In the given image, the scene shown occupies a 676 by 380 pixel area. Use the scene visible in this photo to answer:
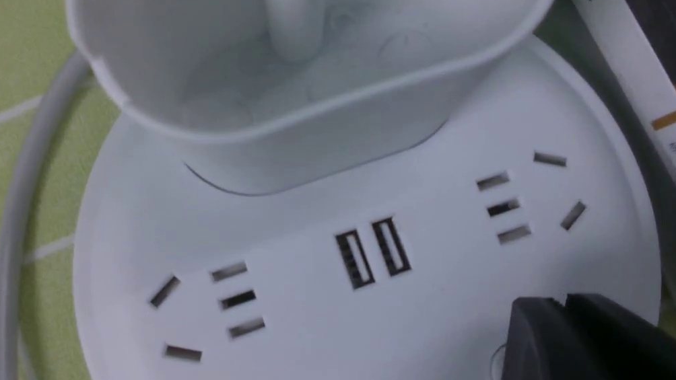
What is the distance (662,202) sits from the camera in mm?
158

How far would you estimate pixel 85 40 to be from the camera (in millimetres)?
82

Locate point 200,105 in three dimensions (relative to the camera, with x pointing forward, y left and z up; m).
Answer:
(0.133, 0.030, 0.019)

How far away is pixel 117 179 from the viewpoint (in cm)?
13.5

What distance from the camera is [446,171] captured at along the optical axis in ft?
0.449

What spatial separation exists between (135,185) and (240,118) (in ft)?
0.090

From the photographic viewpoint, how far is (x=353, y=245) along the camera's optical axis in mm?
133

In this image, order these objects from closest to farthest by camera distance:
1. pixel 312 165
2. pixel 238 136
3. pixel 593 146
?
1. pixel 238 136
2. pixel 312 165
3. pixel 593 146

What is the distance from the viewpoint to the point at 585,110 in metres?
0.143

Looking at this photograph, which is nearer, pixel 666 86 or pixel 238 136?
pixel 238 136

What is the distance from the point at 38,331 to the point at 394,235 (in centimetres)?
9.5

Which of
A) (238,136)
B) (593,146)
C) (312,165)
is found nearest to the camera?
(238,136)

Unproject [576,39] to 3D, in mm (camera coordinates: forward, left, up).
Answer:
(155, -60, 38)

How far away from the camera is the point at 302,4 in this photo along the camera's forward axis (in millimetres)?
119

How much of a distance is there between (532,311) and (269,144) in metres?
0.056

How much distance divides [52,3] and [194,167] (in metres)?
0.080

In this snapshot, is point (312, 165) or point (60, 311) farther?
point (60, 311)

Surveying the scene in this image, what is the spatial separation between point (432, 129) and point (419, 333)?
0.144 feet

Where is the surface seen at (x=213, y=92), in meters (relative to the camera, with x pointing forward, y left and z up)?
(0.135, 0.028, 0.022)

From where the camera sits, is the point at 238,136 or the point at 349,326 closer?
the point at 238,136

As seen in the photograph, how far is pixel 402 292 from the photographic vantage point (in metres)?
0.132

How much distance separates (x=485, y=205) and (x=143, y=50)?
7.8 cm

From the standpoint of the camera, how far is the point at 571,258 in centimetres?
13.6
